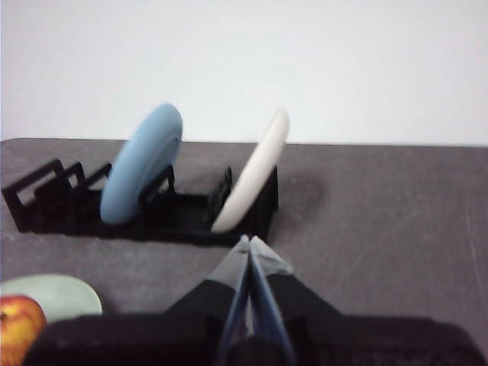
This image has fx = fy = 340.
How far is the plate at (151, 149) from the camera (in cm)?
47.0
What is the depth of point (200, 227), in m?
0.49
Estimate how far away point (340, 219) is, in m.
0.52
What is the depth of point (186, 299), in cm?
8.7
